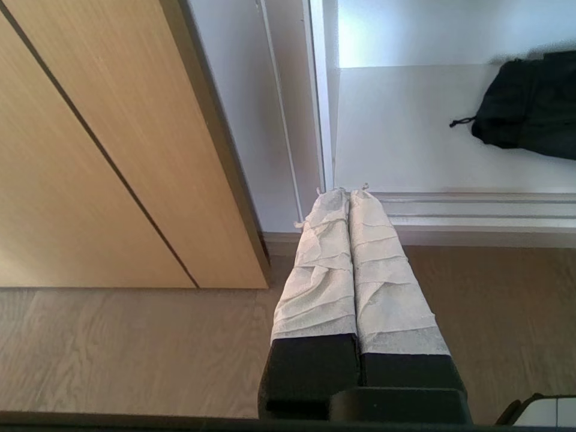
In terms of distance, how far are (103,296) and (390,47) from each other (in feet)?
3.231

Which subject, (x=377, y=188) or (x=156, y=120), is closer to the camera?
(x=156, y=120)

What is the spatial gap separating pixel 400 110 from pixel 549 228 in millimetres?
464

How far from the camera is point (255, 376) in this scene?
2.420 ft

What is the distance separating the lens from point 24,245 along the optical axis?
0.750m

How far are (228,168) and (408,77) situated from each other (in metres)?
0.769

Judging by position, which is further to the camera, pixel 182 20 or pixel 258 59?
pixel 258 59

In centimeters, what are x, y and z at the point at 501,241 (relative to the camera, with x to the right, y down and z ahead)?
(46.4, 5.6, 81.9)

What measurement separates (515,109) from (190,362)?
0.923 meters

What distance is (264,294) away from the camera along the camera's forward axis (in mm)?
840

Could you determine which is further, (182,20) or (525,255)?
(525,255)

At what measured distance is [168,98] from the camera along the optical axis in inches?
17.68

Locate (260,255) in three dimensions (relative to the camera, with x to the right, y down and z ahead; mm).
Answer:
(-53, 76, 745)

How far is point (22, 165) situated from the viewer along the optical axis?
564 mm

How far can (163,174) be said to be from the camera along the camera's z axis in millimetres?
555

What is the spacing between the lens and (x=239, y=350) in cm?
77.6

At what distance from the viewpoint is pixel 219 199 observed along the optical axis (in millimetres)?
590
